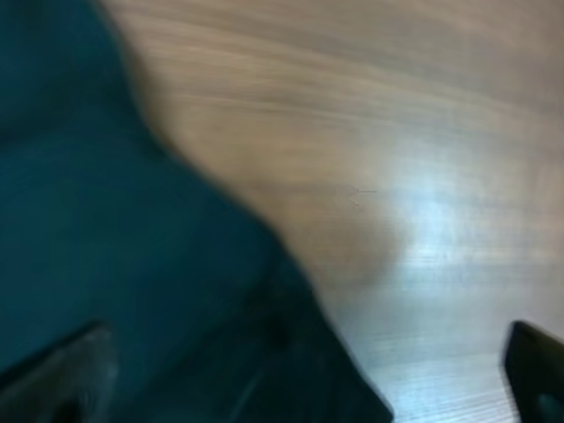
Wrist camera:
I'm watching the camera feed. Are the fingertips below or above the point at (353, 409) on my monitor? Above.
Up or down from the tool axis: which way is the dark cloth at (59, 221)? Down.
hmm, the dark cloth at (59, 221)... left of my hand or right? Left.
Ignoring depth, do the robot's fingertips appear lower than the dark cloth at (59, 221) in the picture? Yes.
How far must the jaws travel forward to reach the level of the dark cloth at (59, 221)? 0.119 m.
